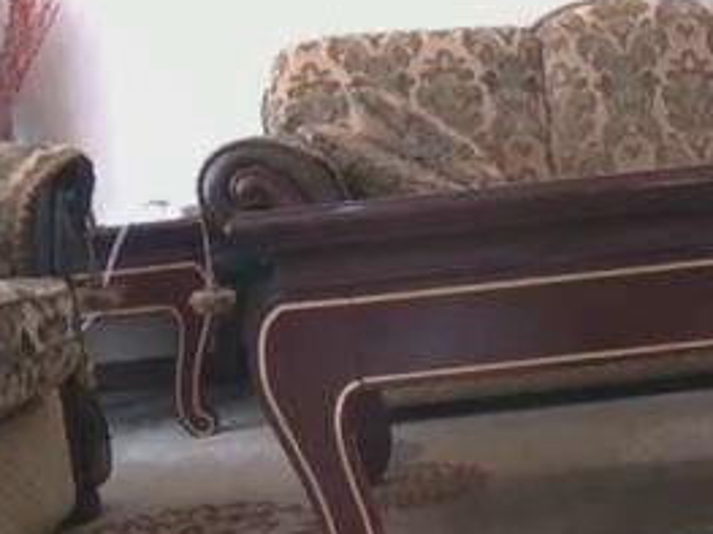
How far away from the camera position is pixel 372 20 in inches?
126.67

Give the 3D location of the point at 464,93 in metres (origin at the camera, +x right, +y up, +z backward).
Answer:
(0.295, 0.463, -2.905)

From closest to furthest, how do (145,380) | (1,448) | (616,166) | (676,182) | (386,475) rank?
(676,182) → (1,448) → (386,475) → (616,166) → (145,380)

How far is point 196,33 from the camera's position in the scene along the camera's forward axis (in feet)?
10.618

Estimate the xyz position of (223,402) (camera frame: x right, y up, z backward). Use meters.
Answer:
(-0.341, -0.355, -2.778)

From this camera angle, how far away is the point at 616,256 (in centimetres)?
117.5

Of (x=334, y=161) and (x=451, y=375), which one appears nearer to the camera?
(x=451, y=375)

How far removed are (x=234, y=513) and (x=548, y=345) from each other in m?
0.834

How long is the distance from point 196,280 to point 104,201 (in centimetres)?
92.0

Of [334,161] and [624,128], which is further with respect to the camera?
[624,128]

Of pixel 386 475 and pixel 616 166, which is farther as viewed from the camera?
pixel 616 166

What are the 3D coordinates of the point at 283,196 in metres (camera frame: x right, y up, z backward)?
(-0.151, 0.145, -2.287)

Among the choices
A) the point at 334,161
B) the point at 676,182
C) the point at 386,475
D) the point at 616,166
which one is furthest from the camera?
the point at 616,166

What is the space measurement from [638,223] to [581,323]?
127mm

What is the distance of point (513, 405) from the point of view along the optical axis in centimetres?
238.9

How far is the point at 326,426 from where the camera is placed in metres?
1.203

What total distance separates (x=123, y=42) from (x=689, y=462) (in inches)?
84.91

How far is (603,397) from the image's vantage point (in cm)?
238.8

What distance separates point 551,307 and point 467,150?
132.0 centimetres

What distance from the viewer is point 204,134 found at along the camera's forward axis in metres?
3.233

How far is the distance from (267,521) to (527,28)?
5.760 ft

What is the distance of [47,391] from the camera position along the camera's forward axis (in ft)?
5.220

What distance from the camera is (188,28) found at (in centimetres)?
323.5
